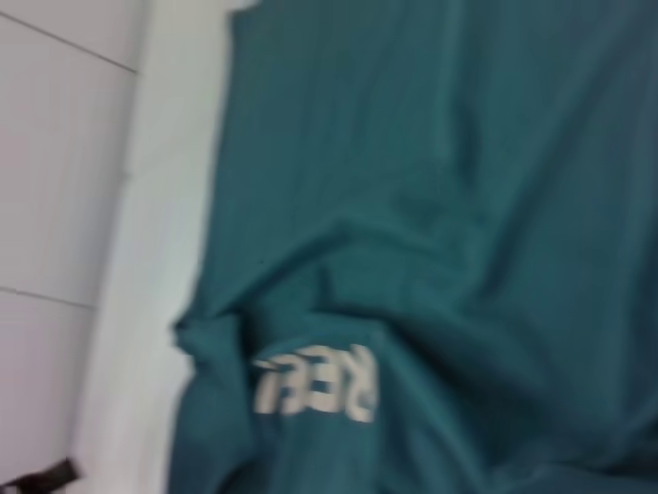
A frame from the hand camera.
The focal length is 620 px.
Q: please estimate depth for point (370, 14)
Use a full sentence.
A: The distance from the camera to point (370, 14) is 512 millimeters.
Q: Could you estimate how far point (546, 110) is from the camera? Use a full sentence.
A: In camera coordinates, point (546, 110) has a depth of 344 millimeters.
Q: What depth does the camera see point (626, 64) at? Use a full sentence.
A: The range from the camera to point (626, 64) is 312 millimeters.
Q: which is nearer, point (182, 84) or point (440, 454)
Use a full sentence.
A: Measured from the camera, the closer of point (182, 84) and point (440, 454) is point (440, 454).
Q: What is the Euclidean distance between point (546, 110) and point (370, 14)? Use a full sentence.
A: In the real scene, point (546, 110) and point (370, 14) are separated by 222 millimeters, point to point.
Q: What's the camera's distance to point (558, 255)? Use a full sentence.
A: The distance between the lens and point (558, 255) is 315 millimeters.
